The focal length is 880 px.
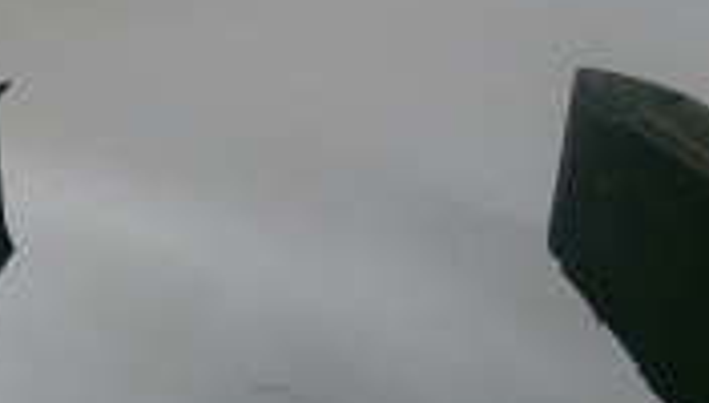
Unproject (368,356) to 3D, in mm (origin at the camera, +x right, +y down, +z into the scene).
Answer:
(2, 24, 142)

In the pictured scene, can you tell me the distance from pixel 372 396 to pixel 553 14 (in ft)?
0.312

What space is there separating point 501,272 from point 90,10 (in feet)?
0.371

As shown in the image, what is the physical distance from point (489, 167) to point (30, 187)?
0.087 metres

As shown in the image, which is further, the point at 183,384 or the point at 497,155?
the point at 497,155

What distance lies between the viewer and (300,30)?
0.627 ft

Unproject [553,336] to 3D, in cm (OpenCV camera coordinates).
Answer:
(2.9, 2.0, 14.3)

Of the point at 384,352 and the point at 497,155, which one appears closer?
the point at 384,352

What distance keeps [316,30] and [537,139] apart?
0.054m

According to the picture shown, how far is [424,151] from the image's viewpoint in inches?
6.59

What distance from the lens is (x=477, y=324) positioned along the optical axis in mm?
145

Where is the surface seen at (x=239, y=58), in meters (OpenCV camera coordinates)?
(-0.025, -0.031, 0.185)

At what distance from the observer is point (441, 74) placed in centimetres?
18.0

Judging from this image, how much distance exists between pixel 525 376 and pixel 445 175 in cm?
4.0

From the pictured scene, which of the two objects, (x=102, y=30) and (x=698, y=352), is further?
(x=102, y=30)

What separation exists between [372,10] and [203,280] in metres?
0.077

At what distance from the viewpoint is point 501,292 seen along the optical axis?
0.487 ft

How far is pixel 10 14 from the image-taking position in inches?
7.85

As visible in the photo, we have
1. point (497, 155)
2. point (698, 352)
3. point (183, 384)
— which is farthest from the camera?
point (497, 155)

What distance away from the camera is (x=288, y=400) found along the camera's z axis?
13.7 centimetres

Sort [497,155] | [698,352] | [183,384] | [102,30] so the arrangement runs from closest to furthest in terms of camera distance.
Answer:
[698,352], [183,384], [497,155], [102,30]

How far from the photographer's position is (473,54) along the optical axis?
0.184 meters

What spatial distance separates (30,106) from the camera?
0.587 feet
